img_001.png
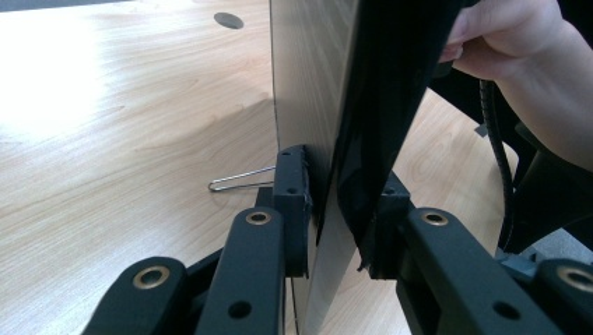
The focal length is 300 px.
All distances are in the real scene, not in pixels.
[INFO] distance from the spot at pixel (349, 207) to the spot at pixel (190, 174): 24.6 centimeters
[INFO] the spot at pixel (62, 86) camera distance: 30.6 centimeters
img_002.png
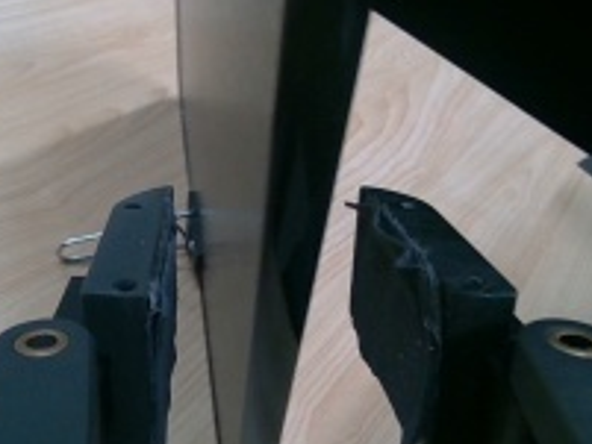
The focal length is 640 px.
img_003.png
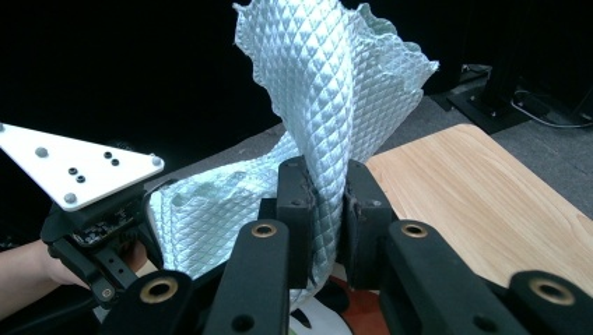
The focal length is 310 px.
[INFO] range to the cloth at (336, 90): 8.1 centimeters
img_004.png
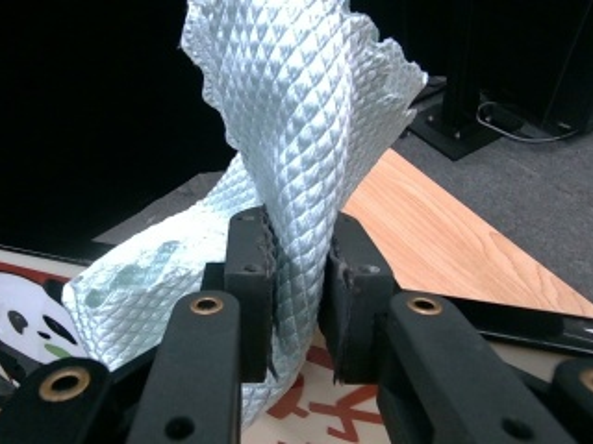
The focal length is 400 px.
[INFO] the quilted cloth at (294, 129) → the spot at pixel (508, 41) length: 137.8 centimeters
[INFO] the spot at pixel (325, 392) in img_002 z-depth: 32.2 centimeters
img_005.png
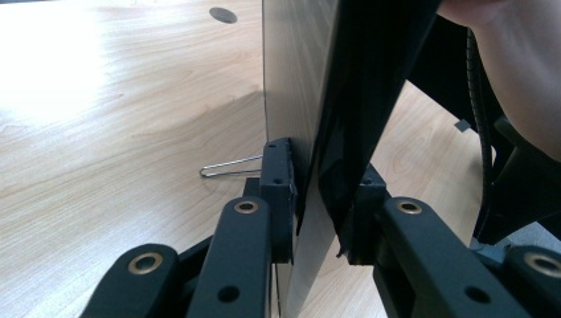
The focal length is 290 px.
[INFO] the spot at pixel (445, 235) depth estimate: 6.5 centimeters
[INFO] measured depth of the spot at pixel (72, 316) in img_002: 8.4 centimeters
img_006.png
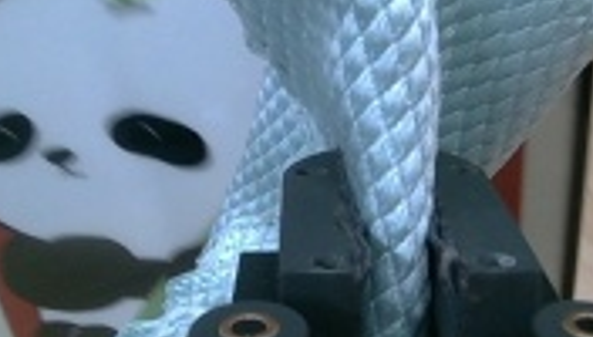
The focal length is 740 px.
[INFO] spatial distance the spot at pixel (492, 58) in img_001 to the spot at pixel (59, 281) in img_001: 35.1 centimeters
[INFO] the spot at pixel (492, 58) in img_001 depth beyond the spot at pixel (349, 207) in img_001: 15.1 centimeters
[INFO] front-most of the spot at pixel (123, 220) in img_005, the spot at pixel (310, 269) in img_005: the spot at pixel (310, 269) in img_005
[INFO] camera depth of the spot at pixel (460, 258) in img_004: 44.7 centimeters
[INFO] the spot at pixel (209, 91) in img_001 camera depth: 37.6 centimeters
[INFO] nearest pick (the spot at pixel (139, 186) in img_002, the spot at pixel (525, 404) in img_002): the spot at pixel (525, 404) in img_002
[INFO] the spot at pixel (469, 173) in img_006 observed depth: 9.4 centimeters
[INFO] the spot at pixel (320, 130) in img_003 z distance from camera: 8.4 centimeters
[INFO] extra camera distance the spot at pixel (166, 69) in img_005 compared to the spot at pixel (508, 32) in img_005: 12.2 centimeters
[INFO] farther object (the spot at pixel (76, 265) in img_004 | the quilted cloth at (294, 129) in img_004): the spot at pixel (76, 265) in img_004
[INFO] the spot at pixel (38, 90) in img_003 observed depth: 93.5 centimeters
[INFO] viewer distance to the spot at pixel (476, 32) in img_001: 17.6 centimeters
